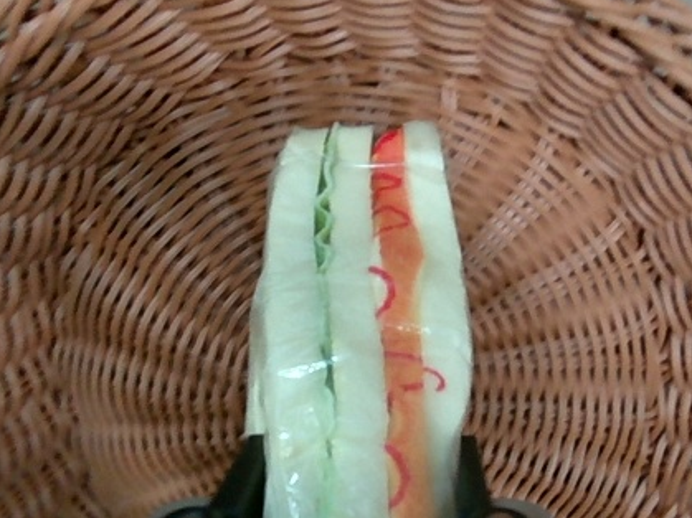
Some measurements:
what depth is the sandwich at (367,355) at
(in inches) Digits only.
Answer: 5.8
How much more remote from the camera is point (23,248) than point (519,515)? (in inches) Digits only.
Answer: 4.2
What depth does the camera see the basket at (623,188) at? (in inches) Digits only.
Answer: 7.9
Please identify which of point (203,388) and point (255,406) is nearest the camera.
Answer: point (255,406)
